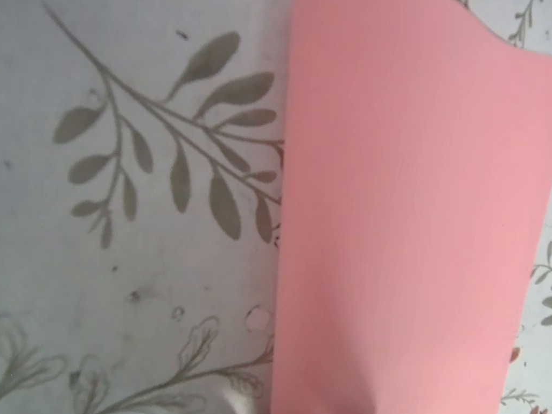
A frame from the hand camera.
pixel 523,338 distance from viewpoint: 12.0 cm.
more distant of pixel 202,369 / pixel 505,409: Pixel 505,409.
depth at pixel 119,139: 7.4 cm.
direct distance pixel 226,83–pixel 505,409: 14.4 cm.
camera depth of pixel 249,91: 7.9 cm.
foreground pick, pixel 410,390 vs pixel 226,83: Pixel 226,83.
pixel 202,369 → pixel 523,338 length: 11.3 cm.
